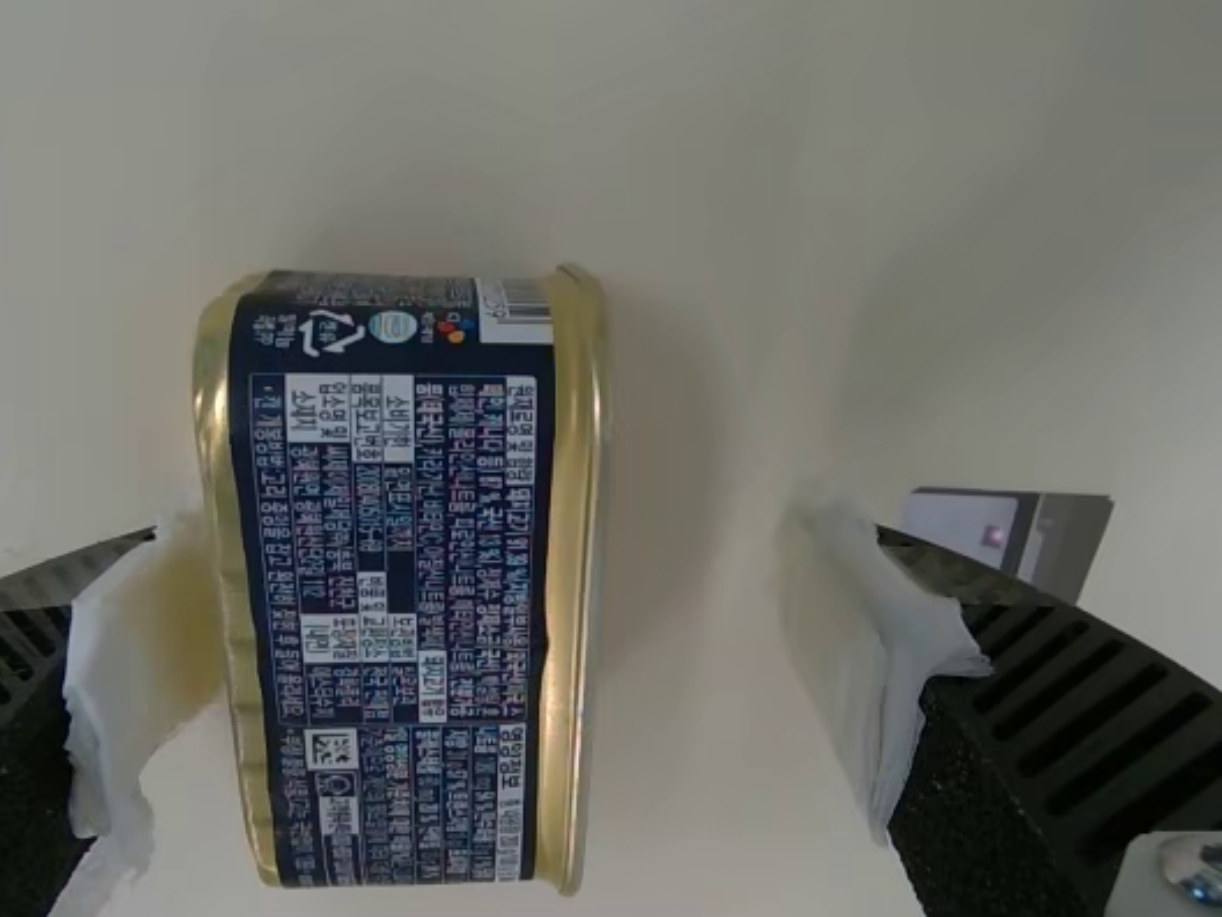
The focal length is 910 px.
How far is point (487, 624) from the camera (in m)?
0.119
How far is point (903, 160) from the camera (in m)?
0.157
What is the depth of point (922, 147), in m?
0.157
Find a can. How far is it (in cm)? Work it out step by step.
Location: (403, 429)
Opposite edges: (218, 580), (595, 580)
Size in the image = 595 − 218 = 377 px
Actual size ≈ 4.8 cm
Distance = focal length × actual size ÷ size in the image = 910 × 4.8 ÷ 377 = 11.6 cm
